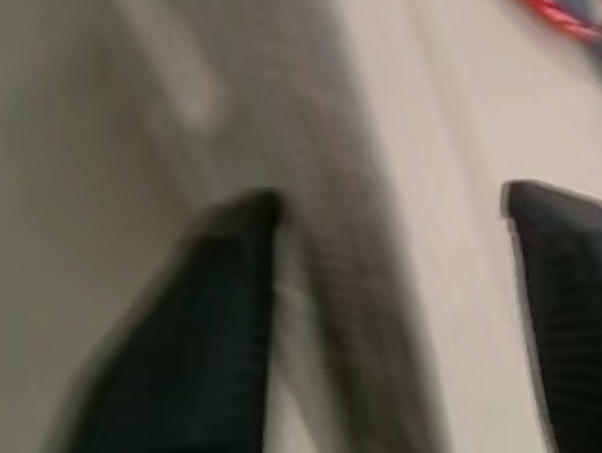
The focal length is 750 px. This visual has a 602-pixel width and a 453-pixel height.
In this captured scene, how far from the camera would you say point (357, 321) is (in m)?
0.080

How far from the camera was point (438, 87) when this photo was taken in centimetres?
28.6

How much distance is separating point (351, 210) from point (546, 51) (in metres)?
0.334

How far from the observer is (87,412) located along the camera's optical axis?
0.214 feet

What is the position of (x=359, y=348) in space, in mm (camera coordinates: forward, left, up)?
(80, -6, -13)

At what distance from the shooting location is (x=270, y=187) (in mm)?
84

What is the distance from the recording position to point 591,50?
1.417 ft

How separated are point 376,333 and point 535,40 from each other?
1.095ft

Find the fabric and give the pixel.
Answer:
(317, 138)

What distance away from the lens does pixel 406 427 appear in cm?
8.2

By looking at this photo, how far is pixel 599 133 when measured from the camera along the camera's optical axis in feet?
1.256

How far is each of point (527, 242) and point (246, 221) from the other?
0.031 metres

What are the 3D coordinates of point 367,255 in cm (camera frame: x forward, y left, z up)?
(8.1, -0.7, -0.3)

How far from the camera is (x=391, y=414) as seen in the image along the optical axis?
82 mm
